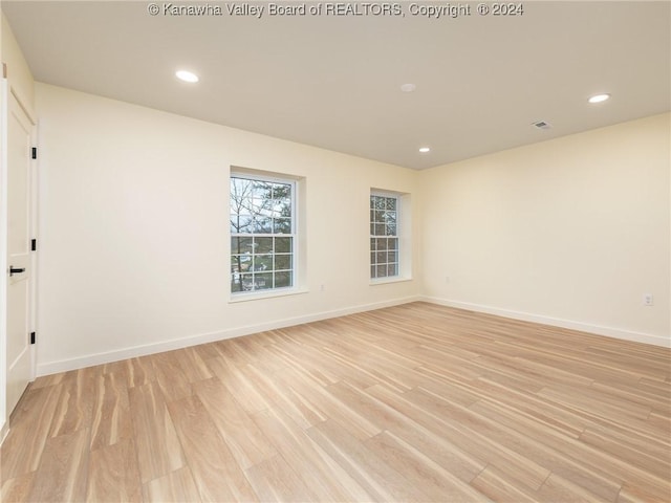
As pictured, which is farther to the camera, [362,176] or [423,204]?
[423,204]

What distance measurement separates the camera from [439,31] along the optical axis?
192 cm

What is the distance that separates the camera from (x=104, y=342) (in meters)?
2.74

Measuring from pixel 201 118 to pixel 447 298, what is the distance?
15.5 feet

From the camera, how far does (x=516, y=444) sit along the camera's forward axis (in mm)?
1623

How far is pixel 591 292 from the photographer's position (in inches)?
145

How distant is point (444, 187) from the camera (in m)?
5.28

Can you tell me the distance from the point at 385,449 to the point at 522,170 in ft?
14.1

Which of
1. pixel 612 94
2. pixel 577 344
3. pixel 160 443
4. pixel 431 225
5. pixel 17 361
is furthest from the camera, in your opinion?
pixel 431 225

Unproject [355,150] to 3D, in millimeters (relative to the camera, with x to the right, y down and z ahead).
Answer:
(311, -1540, 4402)

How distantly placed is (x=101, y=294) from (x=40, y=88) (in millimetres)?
1856

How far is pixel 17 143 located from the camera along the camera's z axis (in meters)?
2.03

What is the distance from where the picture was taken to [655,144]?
3.21 meters

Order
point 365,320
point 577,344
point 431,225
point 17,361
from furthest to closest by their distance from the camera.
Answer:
point 431,225, point 365,320, point 577,344, point 17,361

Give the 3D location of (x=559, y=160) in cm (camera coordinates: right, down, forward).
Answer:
(302, -122, 390)

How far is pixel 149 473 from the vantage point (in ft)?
4.66

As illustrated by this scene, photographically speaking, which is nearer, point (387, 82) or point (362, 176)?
point (387, 82)

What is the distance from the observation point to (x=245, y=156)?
3.59 meters

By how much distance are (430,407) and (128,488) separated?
5.74 ft

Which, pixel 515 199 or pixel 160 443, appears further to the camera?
pixel 515 199

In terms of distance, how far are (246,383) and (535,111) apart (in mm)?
3910

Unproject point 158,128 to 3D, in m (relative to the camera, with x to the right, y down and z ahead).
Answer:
(-1.85, -1.29, 3.03)

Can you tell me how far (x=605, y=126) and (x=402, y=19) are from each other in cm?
331
